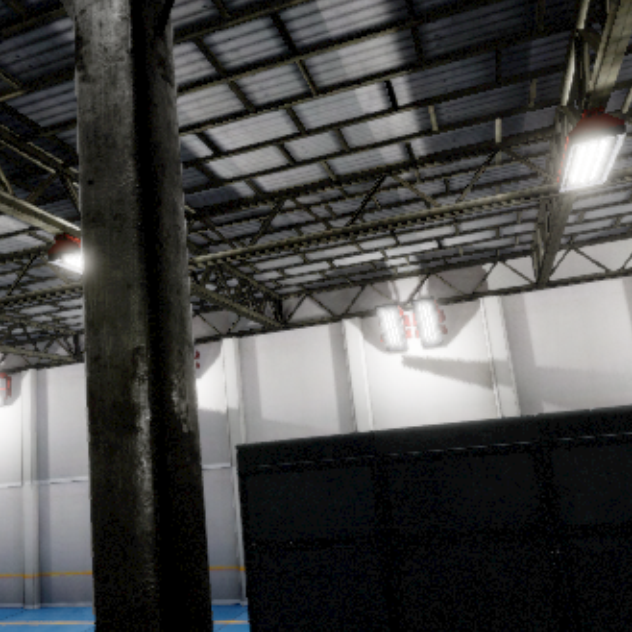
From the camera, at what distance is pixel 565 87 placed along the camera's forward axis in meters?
8.92

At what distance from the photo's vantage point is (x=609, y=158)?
8245 mm

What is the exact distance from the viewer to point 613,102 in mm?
9896

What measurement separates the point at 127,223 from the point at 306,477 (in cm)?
594

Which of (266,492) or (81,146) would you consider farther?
(266,492)

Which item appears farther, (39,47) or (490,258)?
(490,258)

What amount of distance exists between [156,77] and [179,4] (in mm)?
3770

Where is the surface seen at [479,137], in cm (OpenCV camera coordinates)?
(268, -297, 1048)

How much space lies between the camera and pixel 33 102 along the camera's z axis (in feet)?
26.0

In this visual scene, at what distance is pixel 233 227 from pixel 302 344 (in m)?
6.51

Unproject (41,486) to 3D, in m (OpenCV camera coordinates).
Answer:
(-9.56, 5.93, 20.66)

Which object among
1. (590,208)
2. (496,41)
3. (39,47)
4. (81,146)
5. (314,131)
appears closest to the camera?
(81,146)

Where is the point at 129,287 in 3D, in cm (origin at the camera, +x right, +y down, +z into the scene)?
(-95, -14, 306)

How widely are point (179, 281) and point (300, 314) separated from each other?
15890mm

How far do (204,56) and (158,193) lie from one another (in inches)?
195

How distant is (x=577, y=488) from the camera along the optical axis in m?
7.47

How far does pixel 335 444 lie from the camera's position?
828 cm

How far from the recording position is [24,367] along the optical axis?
71.2ft

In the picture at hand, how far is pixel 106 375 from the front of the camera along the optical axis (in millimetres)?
3008

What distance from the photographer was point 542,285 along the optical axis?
1681 cm

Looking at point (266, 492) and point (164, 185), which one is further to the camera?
point (266, 492)

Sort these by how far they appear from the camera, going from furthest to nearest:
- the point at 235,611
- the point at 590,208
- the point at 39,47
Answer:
the point at 235,611, the point at 590,208, the point at 39,47

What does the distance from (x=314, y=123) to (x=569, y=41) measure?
11.7 feet
